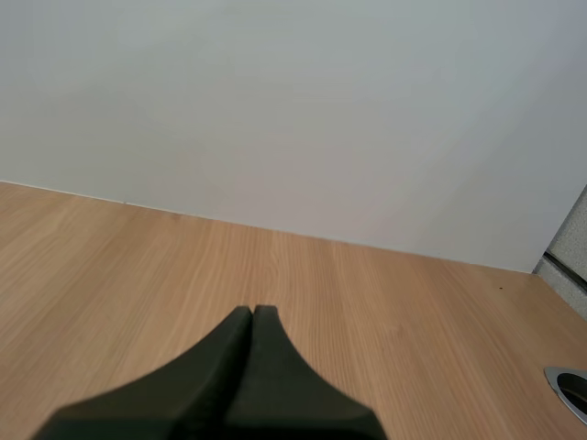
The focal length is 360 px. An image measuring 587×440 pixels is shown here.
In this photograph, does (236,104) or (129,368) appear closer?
(129,368)

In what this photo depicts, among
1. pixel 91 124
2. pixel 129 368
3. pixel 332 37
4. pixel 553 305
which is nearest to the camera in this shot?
pixel 129 368

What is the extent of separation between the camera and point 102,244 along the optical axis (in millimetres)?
385

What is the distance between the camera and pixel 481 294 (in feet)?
1.507

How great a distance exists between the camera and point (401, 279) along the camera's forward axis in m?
0.451

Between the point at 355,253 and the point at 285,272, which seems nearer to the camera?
the point at 285,272

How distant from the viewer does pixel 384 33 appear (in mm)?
382

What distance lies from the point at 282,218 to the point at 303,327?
0.184 m

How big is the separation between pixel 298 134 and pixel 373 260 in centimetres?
19.3

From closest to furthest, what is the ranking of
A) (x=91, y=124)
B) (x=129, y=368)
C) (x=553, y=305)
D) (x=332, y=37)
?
(x=129, y=368), (x=332, y=37), (x=91, y=124), (x=553, y=305)

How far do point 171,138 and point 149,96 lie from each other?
0.053 m

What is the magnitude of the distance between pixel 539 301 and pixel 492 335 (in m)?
0.141

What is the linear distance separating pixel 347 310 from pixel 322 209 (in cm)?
15.4

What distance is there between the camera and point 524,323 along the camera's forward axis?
16.72 inches

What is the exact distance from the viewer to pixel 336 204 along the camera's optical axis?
47.9 cm

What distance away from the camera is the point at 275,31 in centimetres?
37.8

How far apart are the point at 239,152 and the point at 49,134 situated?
0.759ft

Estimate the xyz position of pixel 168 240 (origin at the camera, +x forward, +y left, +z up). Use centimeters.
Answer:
(41.6, 14.9, -2.0)

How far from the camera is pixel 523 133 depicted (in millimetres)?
440

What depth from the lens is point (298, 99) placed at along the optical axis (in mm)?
414

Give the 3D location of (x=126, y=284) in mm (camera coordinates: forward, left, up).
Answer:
(340, 163, -59)

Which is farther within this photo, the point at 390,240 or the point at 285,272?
the point at 390,240

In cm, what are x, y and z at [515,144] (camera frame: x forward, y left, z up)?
(44.6, -27.9, 10.1)
